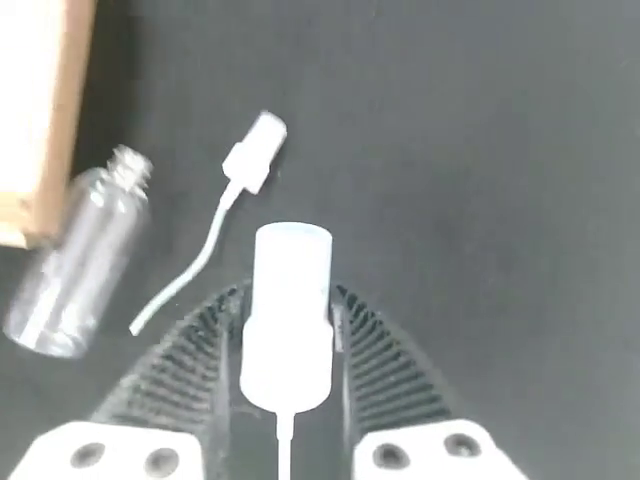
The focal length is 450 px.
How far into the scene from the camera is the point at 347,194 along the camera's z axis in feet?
1.018

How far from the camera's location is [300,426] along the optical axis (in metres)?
0.302

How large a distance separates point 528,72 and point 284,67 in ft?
0.593

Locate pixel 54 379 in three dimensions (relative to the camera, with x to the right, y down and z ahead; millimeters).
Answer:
(-158, 87, 276)

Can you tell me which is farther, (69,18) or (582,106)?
(582,106)

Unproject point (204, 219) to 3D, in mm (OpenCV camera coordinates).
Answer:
(-70, -10, 289)

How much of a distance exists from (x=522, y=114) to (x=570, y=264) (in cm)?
12.0

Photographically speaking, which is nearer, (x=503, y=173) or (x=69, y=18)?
(x=69, y=18)

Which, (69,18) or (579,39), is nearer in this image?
(69,18)

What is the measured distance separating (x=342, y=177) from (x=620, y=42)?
248 mm

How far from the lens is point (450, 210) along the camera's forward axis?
1.069 feet

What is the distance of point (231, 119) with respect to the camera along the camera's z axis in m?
0.293

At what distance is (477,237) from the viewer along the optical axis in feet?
1.085

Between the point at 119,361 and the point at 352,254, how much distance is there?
0.534 ft

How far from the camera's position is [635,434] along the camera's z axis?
36.6cm

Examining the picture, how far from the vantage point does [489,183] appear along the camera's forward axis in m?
0.332

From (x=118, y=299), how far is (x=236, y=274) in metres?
0.072

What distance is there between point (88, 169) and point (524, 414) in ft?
1.148

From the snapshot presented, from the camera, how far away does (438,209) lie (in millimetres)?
324

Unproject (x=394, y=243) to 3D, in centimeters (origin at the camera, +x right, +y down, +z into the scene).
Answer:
(5.6, 0.6, 31.7)

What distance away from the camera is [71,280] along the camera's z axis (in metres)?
0.241
